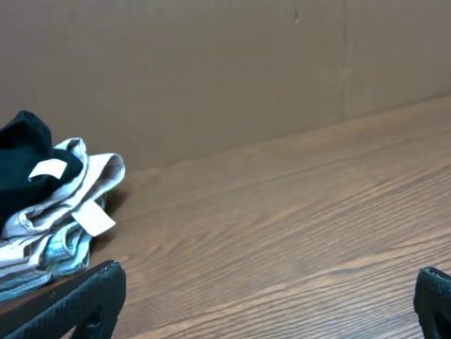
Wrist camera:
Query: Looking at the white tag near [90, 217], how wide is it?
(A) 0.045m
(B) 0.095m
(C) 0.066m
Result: A
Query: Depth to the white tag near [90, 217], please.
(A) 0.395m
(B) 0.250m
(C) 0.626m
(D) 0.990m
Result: A
